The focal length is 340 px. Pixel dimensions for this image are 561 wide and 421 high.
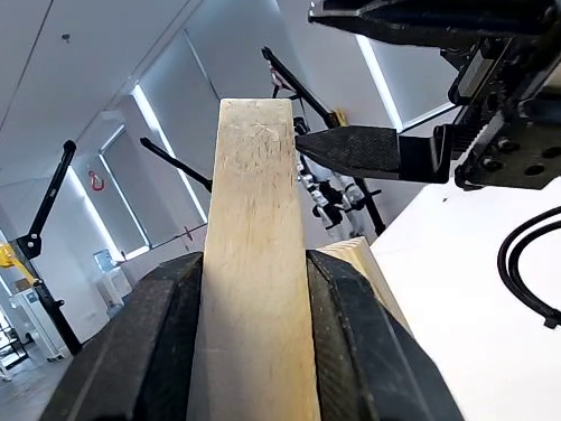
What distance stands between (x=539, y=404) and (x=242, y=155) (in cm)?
36.5

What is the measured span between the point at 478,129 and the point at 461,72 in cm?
2.9

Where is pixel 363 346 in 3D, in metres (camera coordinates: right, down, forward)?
(0.014, 0.023, 0.057)

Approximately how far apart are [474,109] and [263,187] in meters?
0.13

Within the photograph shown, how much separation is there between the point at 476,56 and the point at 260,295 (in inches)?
5.69

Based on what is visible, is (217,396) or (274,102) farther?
(274,102)

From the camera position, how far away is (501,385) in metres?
0.34

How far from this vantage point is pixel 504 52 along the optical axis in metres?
0.15

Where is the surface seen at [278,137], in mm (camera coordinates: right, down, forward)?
(-1, -27, 128)

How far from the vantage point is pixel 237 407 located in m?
0.07

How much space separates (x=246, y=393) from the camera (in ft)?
0.23

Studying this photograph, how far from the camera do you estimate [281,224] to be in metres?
0.10

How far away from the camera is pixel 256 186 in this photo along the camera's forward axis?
10.9 centimetres

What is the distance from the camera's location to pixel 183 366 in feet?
0.22

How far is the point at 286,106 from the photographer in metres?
0.13

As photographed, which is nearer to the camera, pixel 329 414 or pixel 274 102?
pixel 329 414

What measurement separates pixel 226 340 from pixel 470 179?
0.513 feet

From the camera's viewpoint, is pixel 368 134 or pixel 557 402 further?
pixel 557 402

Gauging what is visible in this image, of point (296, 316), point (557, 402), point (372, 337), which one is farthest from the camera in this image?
point (557, 402)

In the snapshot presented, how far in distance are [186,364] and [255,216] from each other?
0.151ft

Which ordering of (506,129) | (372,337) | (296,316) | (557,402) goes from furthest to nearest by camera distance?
(557,402) > (506,129) > (296,316) > (372,337)

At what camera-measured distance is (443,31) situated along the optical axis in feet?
0.44

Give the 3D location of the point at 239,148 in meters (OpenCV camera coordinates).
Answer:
(-0.015, -0.022, 0.119)
